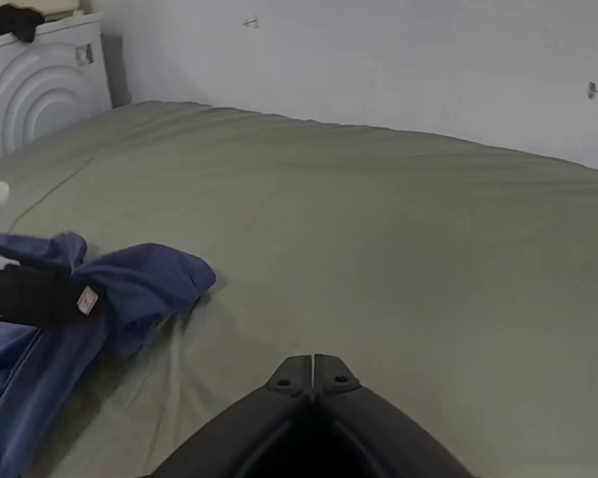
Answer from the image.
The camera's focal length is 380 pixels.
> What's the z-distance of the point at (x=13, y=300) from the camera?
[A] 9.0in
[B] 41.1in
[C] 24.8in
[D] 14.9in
A
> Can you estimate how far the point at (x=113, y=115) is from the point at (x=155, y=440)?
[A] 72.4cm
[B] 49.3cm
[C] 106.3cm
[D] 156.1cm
C
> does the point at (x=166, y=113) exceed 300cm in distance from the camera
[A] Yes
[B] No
B
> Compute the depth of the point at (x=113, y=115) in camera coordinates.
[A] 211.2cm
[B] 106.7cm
B
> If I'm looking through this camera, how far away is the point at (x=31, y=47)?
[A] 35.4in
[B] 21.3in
A
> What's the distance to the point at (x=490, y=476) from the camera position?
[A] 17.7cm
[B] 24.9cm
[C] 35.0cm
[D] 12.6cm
B
